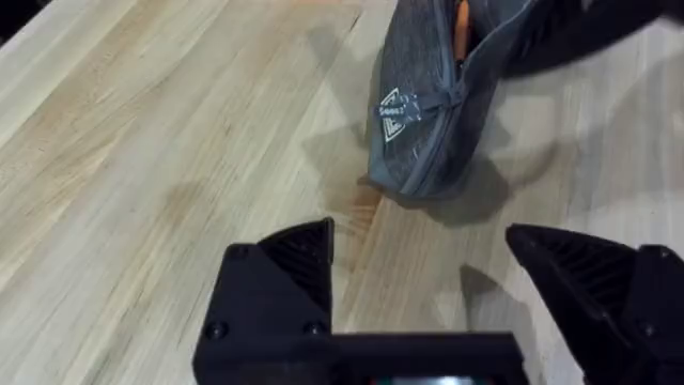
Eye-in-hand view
[INFO] the white logo at (398, 112) depth estimate: 27.8cm
[INFO] the spot at (436, 134) distance from viewpoint: 25.1cm
[INFO] greater camera distance (the spot at (115, 168), the spot at (389, 342)): the spot at (115, 168)
[INFO] the spot at (586, 276) range from camera: 16.2cm
[INFO] the spot at (201, 129) depth: 34.4cm
